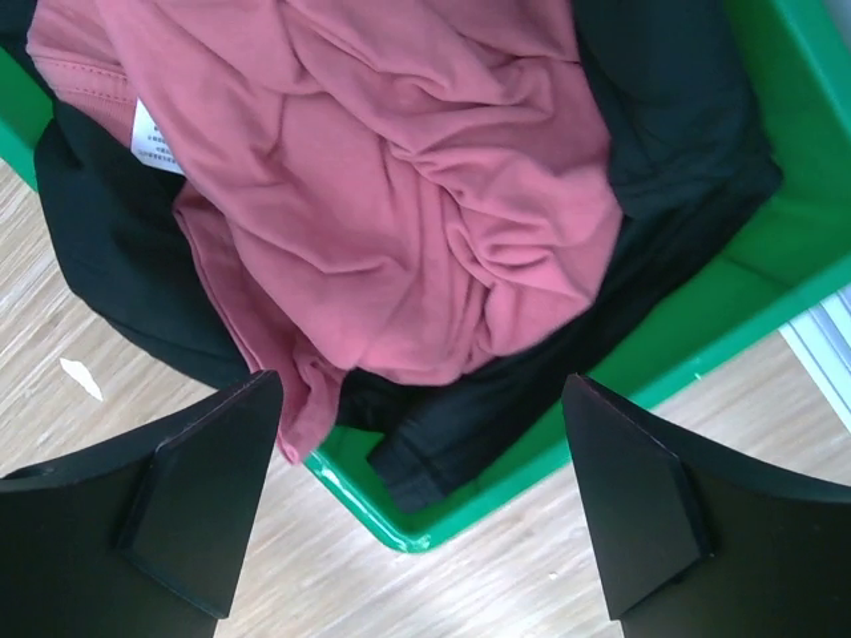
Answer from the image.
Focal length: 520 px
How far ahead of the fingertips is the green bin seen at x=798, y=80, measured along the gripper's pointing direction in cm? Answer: About 9.6 cm.
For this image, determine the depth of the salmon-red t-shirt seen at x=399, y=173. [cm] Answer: The camera is 21.1 cm from the salmon-red t-shirt seen at x=399, y=173.
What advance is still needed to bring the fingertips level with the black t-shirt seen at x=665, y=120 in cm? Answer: Something like 9.3 cm.
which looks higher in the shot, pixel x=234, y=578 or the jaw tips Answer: In the shot, the jaw tips appear higher than pixel x=234, y=578.
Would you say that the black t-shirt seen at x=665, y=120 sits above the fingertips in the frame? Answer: Yes.
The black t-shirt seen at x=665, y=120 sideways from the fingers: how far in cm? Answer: 8.8 cm right to line up with the black t-shirt seen at x=665, y=120.
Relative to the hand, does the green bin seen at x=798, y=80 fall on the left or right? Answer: Right for the green bin seen at x=798, y=80.
